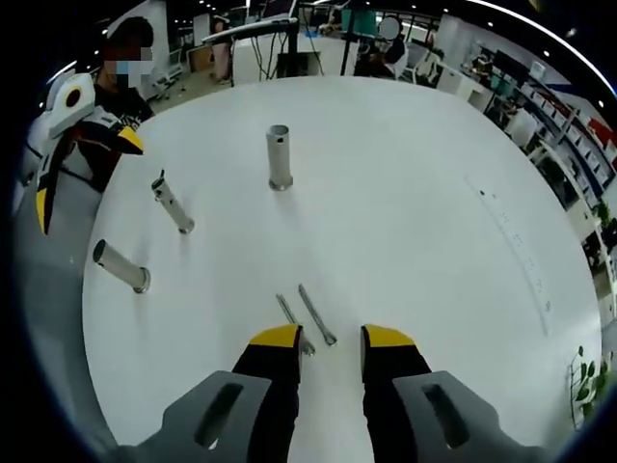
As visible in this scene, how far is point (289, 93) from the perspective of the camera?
34.5cm

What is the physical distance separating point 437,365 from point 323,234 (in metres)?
0.153

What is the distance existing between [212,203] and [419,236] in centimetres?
21.2

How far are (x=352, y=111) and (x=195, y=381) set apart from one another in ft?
1.379

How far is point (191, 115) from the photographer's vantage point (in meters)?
0.296

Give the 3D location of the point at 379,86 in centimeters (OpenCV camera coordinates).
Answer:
(15.4, -40.3, 42.8)

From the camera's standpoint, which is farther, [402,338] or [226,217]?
[226,217]

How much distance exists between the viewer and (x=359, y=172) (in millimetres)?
224

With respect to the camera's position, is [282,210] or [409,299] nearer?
[409,299]

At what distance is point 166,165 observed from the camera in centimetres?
21.5

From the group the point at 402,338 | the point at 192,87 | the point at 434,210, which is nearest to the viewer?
the point at 402,338

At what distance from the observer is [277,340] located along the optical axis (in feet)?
0.297

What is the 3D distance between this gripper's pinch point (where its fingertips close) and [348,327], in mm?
22

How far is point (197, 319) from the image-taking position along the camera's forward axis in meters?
0.129

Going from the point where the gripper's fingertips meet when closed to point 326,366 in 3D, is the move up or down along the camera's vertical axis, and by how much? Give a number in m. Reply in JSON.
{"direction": "down", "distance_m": 0.031}

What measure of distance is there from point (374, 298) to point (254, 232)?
11.5cm

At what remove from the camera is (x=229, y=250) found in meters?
0.163

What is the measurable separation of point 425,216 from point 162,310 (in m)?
0.274

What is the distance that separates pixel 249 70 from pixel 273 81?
0.656 m

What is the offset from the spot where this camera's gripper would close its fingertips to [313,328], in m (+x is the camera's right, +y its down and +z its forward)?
(-0.010, 0.006, 0.012)

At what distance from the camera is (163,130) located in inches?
10.60

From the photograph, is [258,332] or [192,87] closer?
[258,332]

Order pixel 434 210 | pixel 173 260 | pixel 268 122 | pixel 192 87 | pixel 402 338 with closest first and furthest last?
1. pixel 402 338
2. pixel 173 260
3. pixel 434 210
4. pixel 268 122
5. pixel 192 87

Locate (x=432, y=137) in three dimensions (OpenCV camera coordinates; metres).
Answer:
(0.200, -0.178, 0.301)

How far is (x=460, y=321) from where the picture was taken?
143mm

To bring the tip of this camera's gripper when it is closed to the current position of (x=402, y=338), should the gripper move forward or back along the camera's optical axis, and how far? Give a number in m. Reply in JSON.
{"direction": "back", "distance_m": 0.036}

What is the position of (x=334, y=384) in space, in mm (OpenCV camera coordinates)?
(8, 106, 116)
